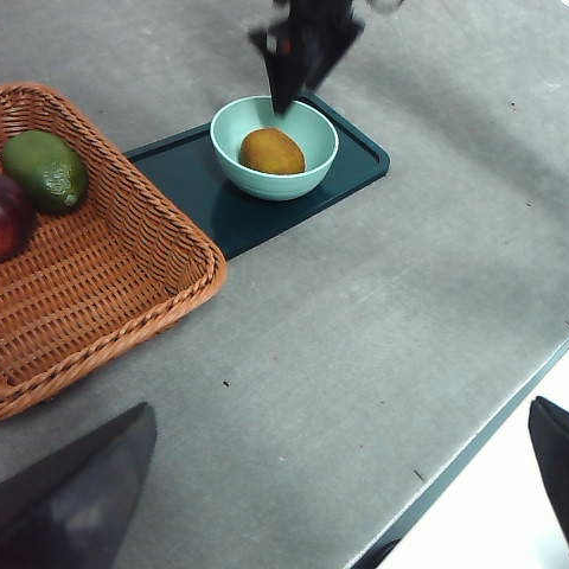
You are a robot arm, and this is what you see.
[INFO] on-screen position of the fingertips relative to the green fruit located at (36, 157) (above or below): below
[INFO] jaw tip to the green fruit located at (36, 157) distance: 16.5 inches
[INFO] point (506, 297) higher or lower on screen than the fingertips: higher
